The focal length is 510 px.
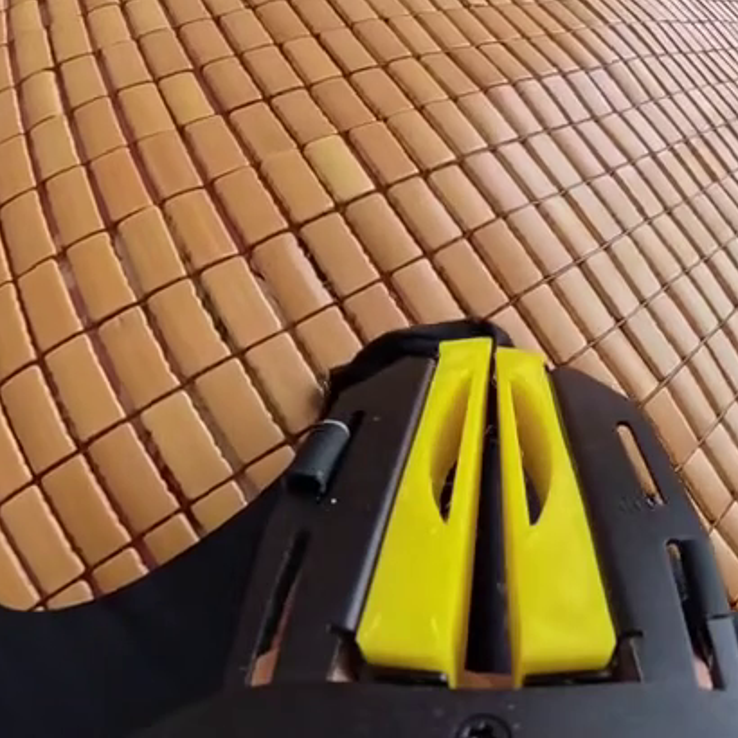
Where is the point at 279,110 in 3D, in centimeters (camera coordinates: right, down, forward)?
(-5.4, -13.7, 25.5)

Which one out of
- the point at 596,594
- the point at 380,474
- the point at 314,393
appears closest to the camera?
the point at 596,594

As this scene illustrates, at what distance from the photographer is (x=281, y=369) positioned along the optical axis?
0.215 m

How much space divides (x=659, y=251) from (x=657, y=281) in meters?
0.023

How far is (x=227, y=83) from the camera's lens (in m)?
0.256

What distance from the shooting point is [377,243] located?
0.793 feet

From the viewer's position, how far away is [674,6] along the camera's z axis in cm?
36.3

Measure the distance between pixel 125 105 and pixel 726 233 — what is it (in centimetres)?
38.9

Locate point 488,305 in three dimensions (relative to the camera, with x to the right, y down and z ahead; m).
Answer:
(0.058, -0.032, 0.243)

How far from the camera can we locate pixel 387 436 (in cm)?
9.4

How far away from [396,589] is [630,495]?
4.1 cm

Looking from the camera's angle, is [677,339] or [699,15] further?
[699,15]

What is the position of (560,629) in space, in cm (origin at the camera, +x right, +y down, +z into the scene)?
(2.4, 3.6, 6.1)

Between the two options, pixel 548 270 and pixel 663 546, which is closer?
pixel 663 546

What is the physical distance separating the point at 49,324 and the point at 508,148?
256 mm

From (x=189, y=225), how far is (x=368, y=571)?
19.9cm

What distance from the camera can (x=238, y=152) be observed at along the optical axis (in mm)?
244

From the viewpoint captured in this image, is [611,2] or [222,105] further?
[611,2]

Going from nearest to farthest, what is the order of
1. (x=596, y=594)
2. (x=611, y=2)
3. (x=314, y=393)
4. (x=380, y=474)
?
(x=596, y=594) → (x=380, y=474) → (x=314, y=393) → (x=611, y=2)

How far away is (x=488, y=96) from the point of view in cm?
28.1

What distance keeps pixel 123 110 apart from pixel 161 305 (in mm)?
119

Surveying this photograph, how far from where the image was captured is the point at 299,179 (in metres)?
0.244

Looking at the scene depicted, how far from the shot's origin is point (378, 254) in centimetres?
24.0
